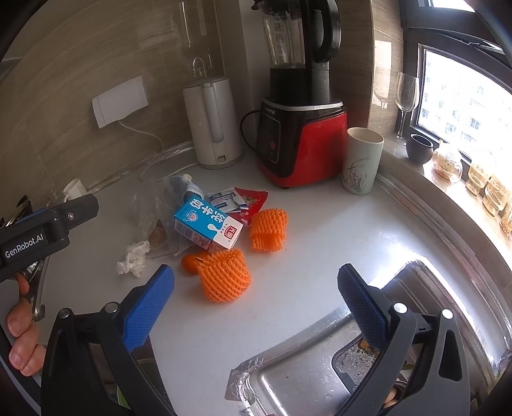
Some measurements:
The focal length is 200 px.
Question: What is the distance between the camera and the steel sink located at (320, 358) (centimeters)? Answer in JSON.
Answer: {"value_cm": 20.4}

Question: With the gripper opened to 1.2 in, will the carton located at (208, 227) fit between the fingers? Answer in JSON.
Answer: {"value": false}

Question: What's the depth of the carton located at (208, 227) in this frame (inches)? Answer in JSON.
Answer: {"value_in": 12.4}

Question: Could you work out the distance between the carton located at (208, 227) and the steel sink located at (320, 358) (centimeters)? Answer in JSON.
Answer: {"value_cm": 26.5}

